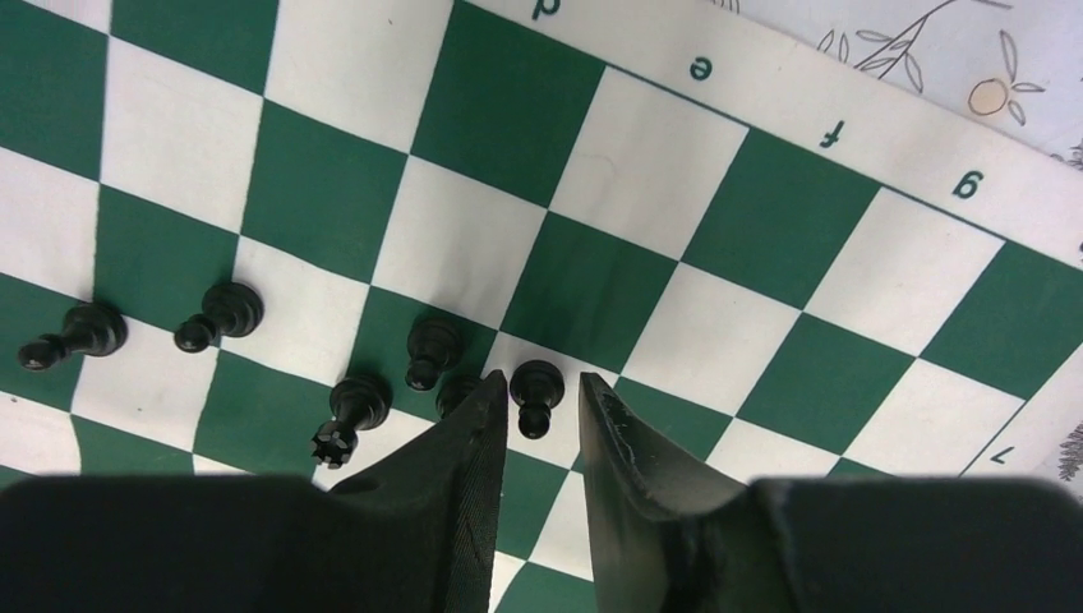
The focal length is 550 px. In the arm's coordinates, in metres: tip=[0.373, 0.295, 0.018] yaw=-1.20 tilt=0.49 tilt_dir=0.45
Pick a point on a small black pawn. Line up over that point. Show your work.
Small black pawn: pixel (535, 388)
Spot straight below the gripper: (544, 372)
Gap right in the picture ~ -0.002 m
Gap up in the picture ~ -0.003 m
Picture right, in the arm's axes = (cos(yaw), sin(yaw)) = (cos(-1.20), sin(-1.20)) = (0.362, -0.932)
Picture up, in the arm's axes = (-sin(yaw), cos(yaw)) = (0.932, 0.362)
Move = gap right * picture right + gap up * picture up = -0.002 * (0.362, -0.932) + (-0.003) * (0.932, 0.362) = (-0.004, 0.001) m
Target = tip + move = (0.373, 0.295) + (-0.004, 0.001) = (0.369, 0.296) m
Length of the move = sqrt((-0.004)**2 + 0.001**2) = 0.004 m
Already lined up (within 0.02 m)? 0.004 < 0.02, so yes
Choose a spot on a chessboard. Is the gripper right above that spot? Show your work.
Chessboard: pixel (686, 216)
Spot straight below the gripper: (544, 372)
Gap right in the picture ~ 0.036 m
Gap up in the picture ~ 0.043 m
Picture right, in the arm's axes = (cos(yaw), sin(yaw)) = (cos(-1.20), sin(-1.20)) = (0.362, -0.932)
Picture up, in the arm's axes = (-sin(yaw), cos(yaw)) = (0.932, 0.362)
Move = gap right * picture right + gap up * picture up = 0.036 * (0.362, -0.932) + 0.043 * (0.932, 0.362) = (0.053, -0.018) m
Target = tip + move = (0.373, 0.295) + (0.053, -0.018) = (0.426, 0.277) m
Length of the move = sqrt(0.053**2 + (-0.018)**2) = 0.056 m
Lined up (within 0.02 m)? 0.056 >= 0.02, so no
